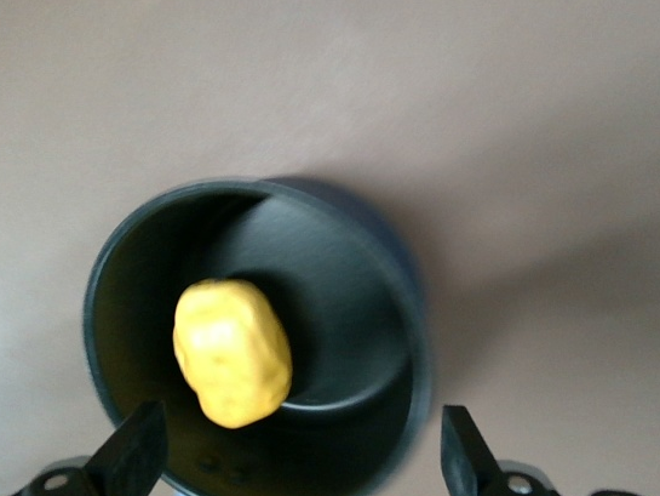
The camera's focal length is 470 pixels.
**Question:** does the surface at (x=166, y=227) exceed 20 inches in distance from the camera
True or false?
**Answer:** False

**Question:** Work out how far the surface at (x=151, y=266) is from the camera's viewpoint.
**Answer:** Roughly 270 millimeters from the viewpoint.

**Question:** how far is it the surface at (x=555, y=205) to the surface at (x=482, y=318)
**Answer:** About 74 millimeters apart.

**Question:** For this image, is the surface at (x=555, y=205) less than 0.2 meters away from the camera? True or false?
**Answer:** False

